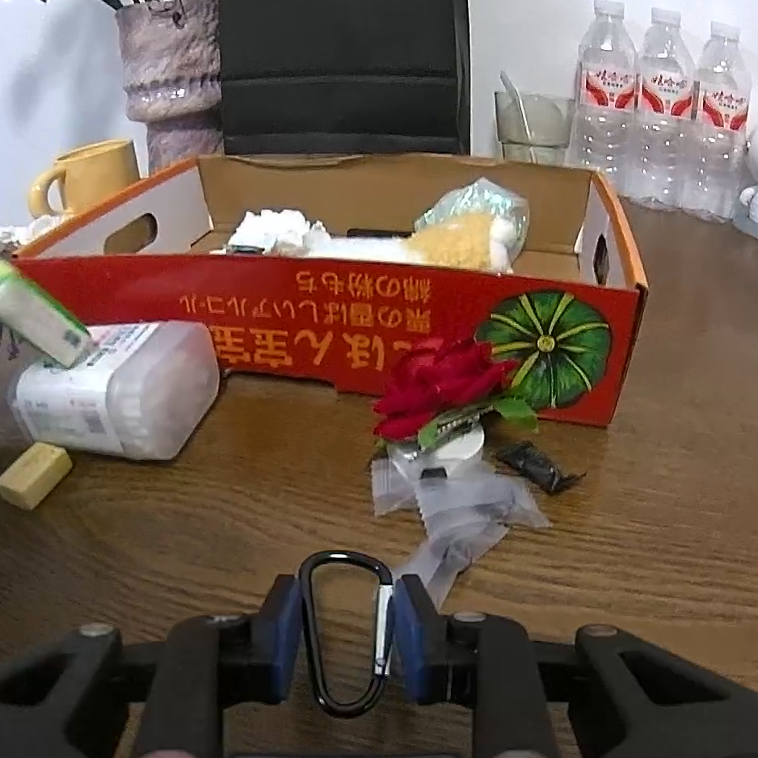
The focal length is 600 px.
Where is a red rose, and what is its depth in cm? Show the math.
Pixel: (437, 377)
Edge pixels: (375, 411), (490, 350)
Size in the image = √((490 − 375)² + (411 − 350)²) = 130 px
Actual size ≈ 4.9 cm
Depth = focal length × actual size ÷ size in the image = 600 × 4.9 ÷ 130 = 22.6 cm
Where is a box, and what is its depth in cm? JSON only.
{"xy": [334, 322], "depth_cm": 26.3}
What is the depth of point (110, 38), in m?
0.646
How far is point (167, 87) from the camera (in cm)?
55.9
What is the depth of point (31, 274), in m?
0.292
